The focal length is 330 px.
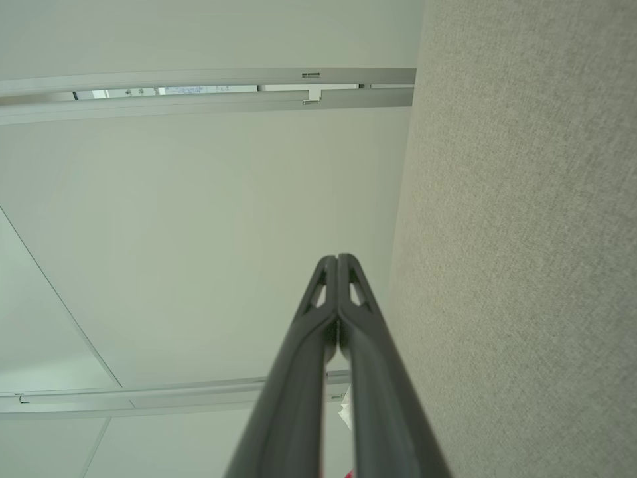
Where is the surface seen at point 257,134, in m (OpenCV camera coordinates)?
(-0.132, -0.230, 0.726)

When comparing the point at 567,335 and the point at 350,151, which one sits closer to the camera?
the point at 567,335

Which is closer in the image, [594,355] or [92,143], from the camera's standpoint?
[594,355]

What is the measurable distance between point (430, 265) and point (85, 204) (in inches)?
32.71

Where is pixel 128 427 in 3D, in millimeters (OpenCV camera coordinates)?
(-680, 675, 1169)

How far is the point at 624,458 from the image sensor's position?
140 millimetres

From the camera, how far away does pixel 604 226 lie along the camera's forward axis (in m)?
0.140

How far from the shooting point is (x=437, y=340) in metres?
0.331

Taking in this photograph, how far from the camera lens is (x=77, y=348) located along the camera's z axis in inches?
41.38

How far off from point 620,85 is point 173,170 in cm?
79.1

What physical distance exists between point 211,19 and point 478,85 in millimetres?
571

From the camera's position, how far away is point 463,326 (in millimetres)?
272

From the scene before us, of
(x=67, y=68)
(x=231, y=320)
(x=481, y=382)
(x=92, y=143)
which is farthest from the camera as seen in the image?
(x=231, y=320)

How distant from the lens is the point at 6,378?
111.1 cm

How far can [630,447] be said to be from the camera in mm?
136

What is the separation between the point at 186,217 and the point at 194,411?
2.558 ft

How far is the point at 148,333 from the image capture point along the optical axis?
106.2 centimetres

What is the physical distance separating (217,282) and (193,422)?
0.581m

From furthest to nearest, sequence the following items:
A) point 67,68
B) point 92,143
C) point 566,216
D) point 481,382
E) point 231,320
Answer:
point 231,320 > point 92,143 > point 67,68 > point 481,382 > point 566,216

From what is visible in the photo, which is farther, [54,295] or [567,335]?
[54,295]

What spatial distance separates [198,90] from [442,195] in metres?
0.586

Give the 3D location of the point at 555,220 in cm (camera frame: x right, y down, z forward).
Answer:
(12.5, -0.9, 16.7)

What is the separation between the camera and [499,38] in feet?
0.665
